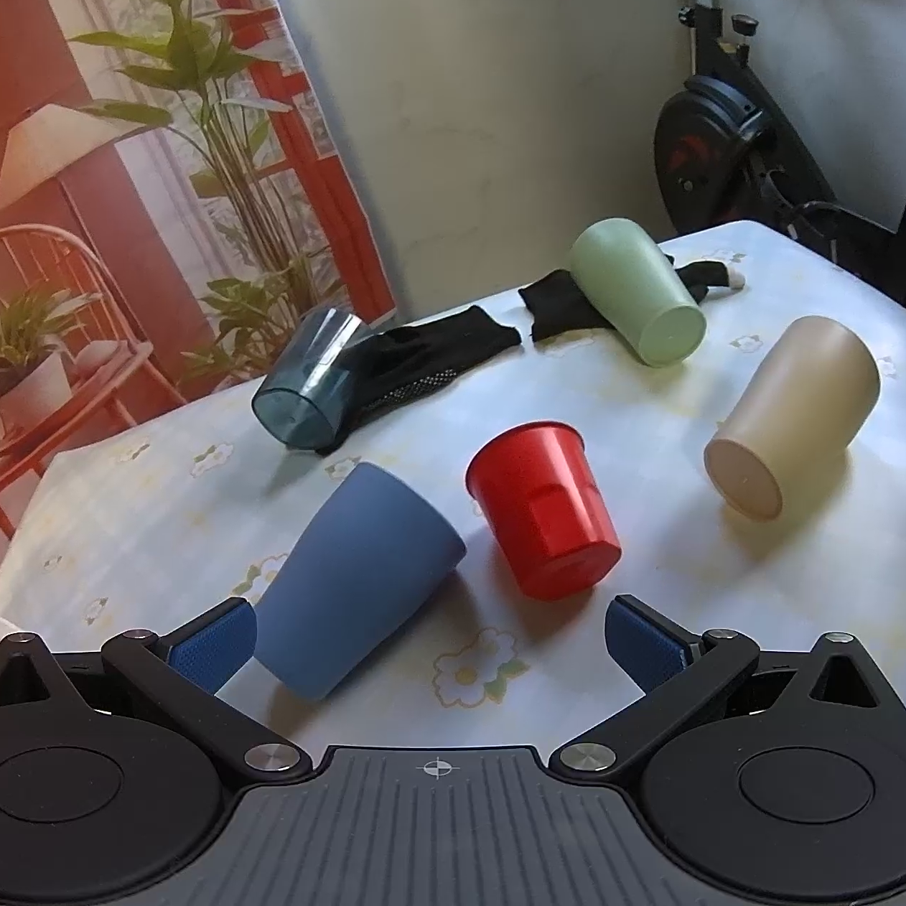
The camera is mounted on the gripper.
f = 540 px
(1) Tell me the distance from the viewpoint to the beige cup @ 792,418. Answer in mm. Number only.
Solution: 210
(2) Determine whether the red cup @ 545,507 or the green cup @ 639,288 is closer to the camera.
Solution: red cup
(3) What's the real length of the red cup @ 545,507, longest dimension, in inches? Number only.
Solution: 3.3
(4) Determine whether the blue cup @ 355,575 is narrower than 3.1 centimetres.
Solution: No
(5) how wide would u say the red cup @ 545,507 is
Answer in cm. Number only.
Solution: 5.2
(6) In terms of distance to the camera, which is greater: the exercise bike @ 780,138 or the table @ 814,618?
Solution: exercise bike
